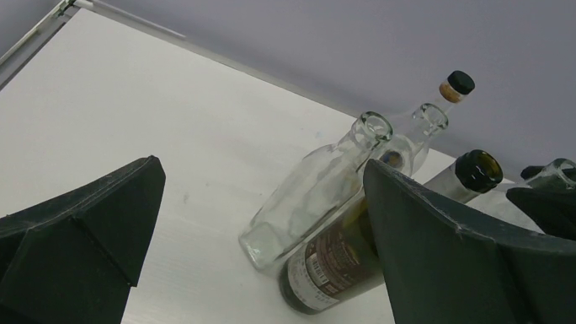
With respect to the fingers, the black cap seen at (461,81) is located on the right.
For the fingertips to be even with the black cap seen at (461,81), the arm must advance 204 millimeters.
